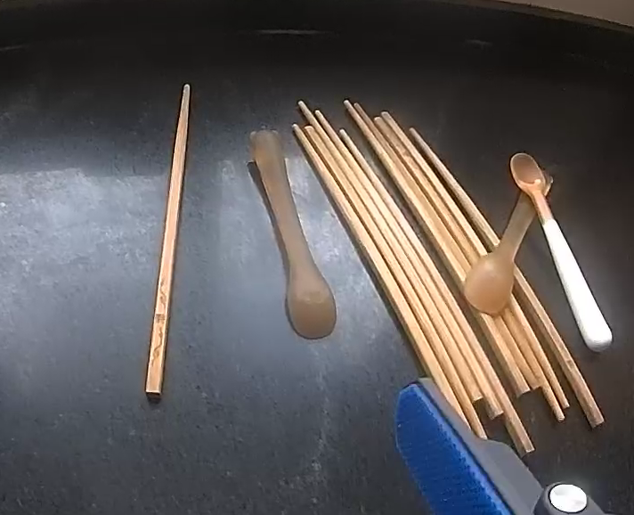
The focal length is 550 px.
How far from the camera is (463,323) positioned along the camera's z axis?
0.293 meters

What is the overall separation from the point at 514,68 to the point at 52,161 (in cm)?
42.7

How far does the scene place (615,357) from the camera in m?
0.305

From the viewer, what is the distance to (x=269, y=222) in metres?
0.320

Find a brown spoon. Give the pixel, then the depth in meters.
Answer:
(296, 243), 0.305 meters

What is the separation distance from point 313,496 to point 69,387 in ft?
0.410

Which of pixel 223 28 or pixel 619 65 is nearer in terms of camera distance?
pixel 223 28

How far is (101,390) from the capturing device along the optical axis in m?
0.237

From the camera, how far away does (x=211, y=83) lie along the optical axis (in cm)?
39.5

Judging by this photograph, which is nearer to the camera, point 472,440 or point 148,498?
point 472,440

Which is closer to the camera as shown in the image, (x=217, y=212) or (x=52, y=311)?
(x=52, y=311)

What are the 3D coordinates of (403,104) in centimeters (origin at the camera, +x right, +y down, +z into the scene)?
(7.2, -11.7, 41.7)

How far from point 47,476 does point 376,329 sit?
0.583 feet

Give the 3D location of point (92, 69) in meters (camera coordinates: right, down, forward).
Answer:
(-0.173, -0.150, 0.387)

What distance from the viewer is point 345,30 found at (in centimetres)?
47.4

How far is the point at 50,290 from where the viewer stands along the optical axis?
0.263 meters

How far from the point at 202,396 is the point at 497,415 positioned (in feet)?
0.497

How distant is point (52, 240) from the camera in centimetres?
28.3
